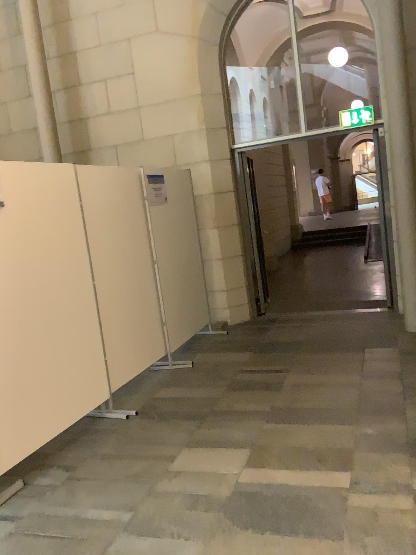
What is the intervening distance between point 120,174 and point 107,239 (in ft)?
2.03

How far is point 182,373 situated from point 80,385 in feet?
4.18

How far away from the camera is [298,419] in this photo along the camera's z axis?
11.7 feet

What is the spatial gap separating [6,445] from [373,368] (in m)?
2.84

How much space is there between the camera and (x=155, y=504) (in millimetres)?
2760

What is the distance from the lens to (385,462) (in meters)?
2.89

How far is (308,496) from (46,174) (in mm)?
2570

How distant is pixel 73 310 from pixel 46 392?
0.61m

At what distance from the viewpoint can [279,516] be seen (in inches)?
99.1

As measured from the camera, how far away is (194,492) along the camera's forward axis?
2829 mm

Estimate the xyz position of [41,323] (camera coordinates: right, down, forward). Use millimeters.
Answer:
(-1077, 296, 3415)

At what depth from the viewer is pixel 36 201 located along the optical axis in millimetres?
3454

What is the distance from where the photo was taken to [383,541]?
2252 millimetres

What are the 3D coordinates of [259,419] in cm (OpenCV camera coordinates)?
(35, 98, 364)

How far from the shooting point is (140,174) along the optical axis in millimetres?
4756

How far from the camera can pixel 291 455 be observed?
122 inches

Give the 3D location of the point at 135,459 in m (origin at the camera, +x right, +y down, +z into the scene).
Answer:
(-0.45, 1.13, 3.29)

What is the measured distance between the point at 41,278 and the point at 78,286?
0.41 meters
